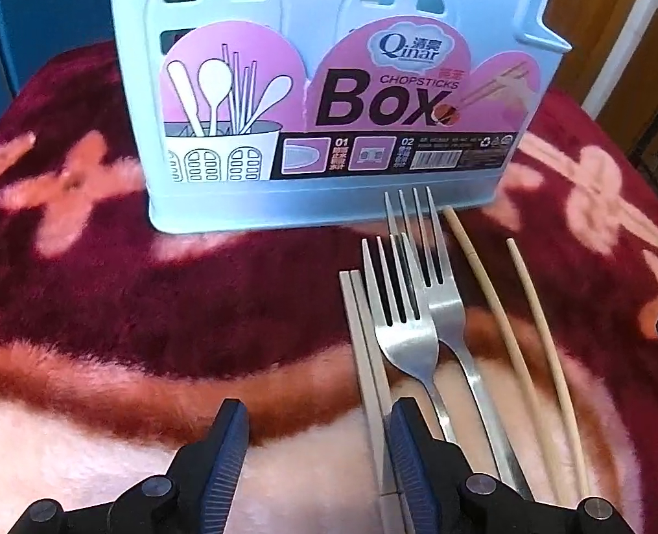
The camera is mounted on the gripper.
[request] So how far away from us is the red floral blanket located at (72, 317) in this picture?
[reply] approximately 0.13 m
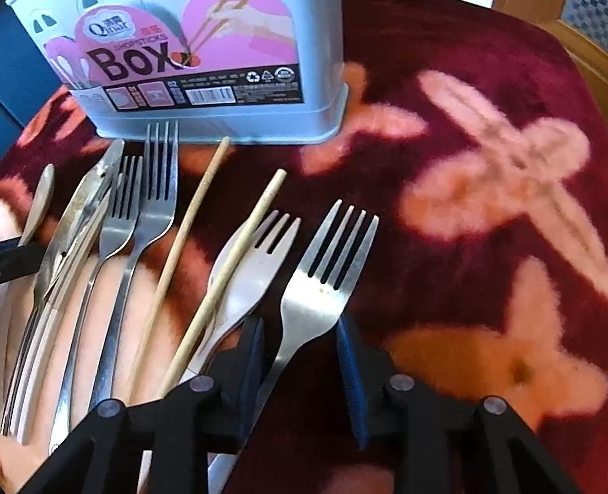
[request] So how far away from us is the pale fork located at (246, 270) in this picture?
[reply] approximately 0.13 m
